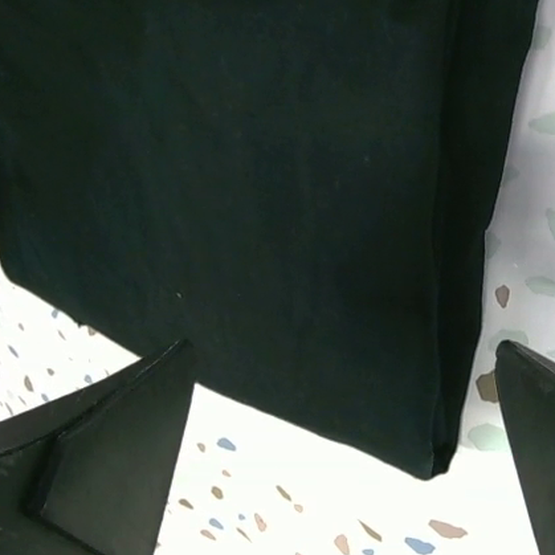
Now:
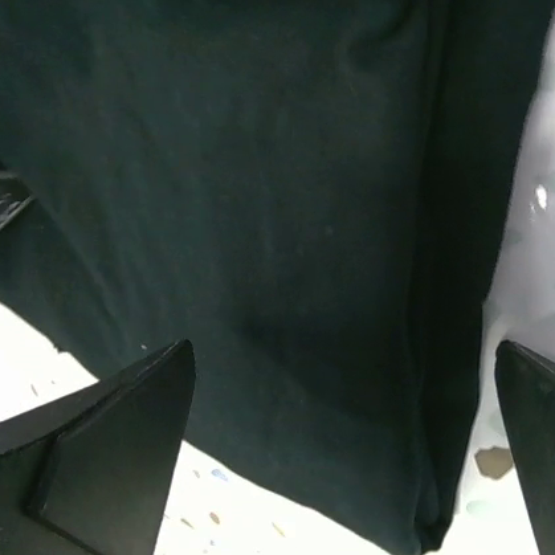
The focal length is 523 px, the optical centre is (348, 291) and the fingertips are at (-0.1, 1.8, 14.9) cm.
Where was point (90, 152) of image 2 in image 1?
[137, 121]
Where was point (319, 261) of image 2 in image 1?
[355, 192]
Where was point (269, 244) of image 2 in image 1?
[309, 183]
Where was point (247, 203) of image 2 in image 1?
[290, 149]
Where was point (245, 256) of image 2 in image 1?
[285, 197]
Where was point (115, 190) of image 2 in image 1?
[160, 152]
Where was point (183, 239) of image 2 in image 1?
[226, 189]
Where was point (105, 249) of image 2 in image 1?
[140, 210]
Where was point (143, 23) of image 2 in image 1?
[196, 0]
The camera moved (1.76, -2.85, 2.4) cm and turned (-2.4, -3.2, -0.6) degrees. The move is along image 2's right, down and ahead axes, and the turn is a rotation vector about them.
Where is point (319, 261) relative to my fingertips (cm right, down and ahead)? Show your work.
Match in image 1: (355, 192)
Lens distortion: small
With the camera's turn undone = (355, 192) rotated by (2.4, 3.2, 0.6) degrees = (386, 169)
Parallax in y = 169 − 261 = -92 px
Pixels from centre = 169 − 291 = -122 px
Depth = (focal length × move down − pixels from centre × move ahead) ÷ parallax = (523 × (-2.85) − (-122) × 2.4) ÷ (-92) = (-1490.55 − (-292.8)) ÷ (-92) = -1197.75 ÷ (-92) = 13.0 cm
Right of the camera = (x − centre x) × depth ÷ focal length = (319 − 348) × 13.0 ÷ 523 = -0.7 cm
Down from the camera = (y − centre y) × depth ÷ focal length = (261 − 291) × 13.0 ÷ 523 = -0.7 cm
From the fingertips = (right, down, depth) − fingertips = (-0.7, -0.7, 13.0) − (-0.1, 1.8, 14.9) = (-0.6, -2.5, -1.9) cm
Is that point where the fingertips would close? no
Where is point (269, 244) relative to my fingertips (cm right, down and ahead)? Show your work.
Match in image 1: (309, 183)
Lens distortion: small
With the camera's turn undone = (309, 183) rotated by (2.4, 3.2, 0.6) degrees = (339, 160)
Parallax in y = 160 − 244 = -84 px
Pixels from centre = 160 − 291 = -131 px
Depth = (focal length × move down − pixels from centre × move ahead) ÷ parallax = (523 × (-2.85) − (-131) × 2.4) ÷ (-84) = (-1490.55 − (-314.4)) ÷ (-84) = -1176.15 ÷ (-84) = 14.0 cm
Right of the camera = (x − centre x) × depth ÷ focal length = (269 − 348) × 14.0 ÷ 523 = -2.1 cm
Down from the camera = (y − centre y) × depth ÷ focal length = (244 − 291) × 14.0 ÷ 523 = -1.3 cm
From the fingertips = (right, down, depth) − fingertips = (-2.1, -1.3, 14.0) − (-0.1, 1.8, 14.9) = (-2.0, -3.1, -0.9) cm
Is that point where the fingertips would close? no
